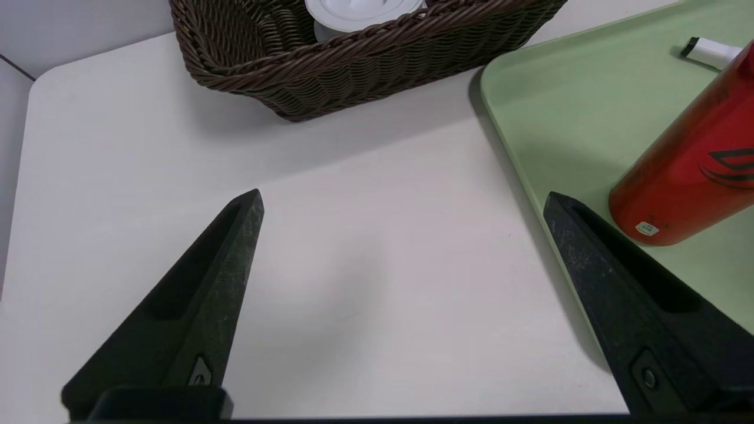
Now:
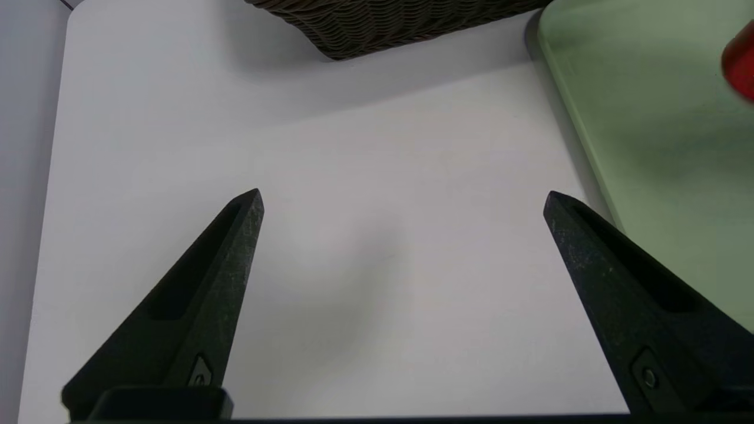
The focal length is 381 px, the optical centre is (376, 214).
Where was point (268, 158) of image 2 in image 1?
hidden
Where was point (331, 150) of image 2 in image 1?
[293, 210]
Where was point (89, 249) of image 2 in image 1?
[51, 324]
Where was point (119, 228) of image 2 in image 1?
[83, 300]
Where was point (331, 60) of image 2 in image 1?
[290, 122]
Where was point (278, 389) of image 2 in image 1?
out of view
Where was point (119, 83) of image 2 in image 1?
[82, 152]
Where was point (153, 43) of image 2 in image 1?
[116, 111]
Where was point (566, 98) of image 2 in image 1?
[509, 150]
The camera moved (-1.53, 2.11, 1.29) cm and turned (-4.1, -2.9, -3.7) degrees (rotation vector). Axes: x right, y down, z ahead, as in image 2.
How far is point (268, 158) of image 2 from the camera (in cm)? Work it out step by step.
Match in image 1: hidden, so can't triangulate
Depth: about 30.2 cm
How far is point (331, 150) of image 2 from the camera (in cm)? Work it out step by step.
Match in image 1: (293, 210)
Lens distortion: small
With the camera's turn undone = (293, 210) rotated by (4.1, 2.9, 3.7) degrees = (314, 178)
Disparity in y = 178 - 150 = 28 px
Pixels from centre = 178 - 214 = -36 px
Depth = (focal length * move down - pixels from centre * move ahead) / disparity = (381 * 2.11 - (-36) * 1.29) / 28 = (803.91 - (-46.44)) / 28 = 850.35 / 28 = 30.4 cm
